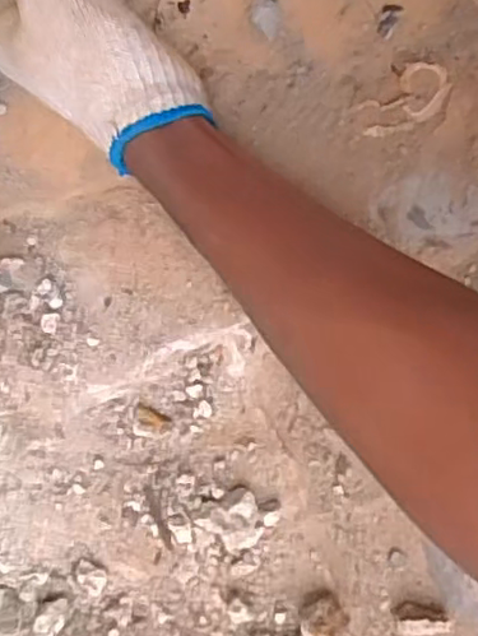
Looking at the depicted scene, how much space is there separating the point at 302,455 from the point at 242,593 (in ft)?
0.247

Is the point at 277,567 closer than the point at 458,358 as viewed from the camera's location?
No

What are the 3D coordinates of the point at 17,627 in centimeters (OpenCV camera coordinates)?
(-11.0, 15.1, 41.8)

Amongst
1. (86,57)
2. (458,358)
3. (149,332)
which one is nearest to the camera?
(458,358)

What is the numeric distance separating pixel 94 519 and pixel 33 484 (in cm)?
3.6

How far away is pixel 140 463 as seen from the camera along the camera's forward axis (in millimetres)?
434

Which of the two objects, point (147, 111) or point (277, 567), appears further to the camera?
point (277, 567)

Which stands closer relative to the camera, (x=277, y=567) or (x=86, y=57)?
(x=86, y=57)

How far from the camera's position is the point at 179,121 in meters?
0.358

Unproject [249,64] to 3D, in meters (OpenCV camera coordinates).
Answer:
(0.006, -0.145, 0.426)

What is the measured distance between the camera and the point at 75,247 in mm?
404

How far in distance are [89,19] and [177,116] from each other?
2.40 inches

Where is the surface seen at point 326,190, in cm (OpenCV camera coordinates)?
(4.8, -6.9, 41.2)

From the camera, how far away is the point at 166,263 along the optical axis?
40.4 centimetres

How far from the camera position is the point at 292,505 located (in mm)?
433

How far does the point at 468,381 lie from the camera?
27.5cm

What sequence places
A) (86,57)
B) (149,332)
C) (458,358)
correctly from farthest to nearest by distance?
(149,332) → (86,57) → (458,358)

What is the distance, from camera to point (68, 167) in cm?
41.9

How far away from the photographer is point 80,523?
42.4 cm

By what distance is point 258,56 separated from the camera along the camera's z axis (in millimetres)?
427

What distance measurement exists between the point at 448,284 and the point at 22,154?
24.4 cm

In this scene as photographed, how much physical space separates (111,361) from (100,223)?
0.072m

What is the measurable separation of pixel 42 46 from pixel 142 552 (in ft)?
0.856
